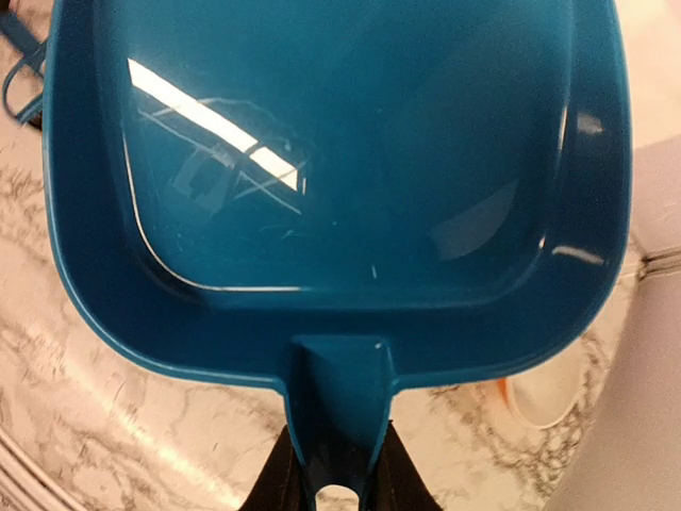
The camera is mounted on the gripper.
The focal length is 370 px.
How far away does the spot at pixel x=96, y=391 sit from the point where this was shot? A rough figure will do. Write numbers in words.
Two hundred seventy-seven millimetres.
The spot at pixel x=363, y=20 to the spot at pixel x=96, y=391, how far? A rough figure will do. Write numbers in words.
Three hundred fifty-six millimetres.
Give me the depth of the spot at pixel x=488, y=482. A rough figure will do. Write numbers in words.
Three hundred thirty-eight millimetres.
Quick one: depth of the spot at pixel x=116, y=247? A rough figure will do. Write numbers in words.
Seventy-four millimetres.
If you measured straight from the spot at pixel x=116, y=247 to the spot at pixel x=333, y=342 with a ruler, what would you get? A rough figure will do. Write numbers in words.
Fifty-three millimetres.
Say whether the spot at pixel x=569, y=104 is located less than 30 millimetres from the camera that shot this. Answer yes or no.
No.
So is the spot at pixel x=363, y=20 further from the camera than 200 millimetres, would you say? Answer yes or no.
No.
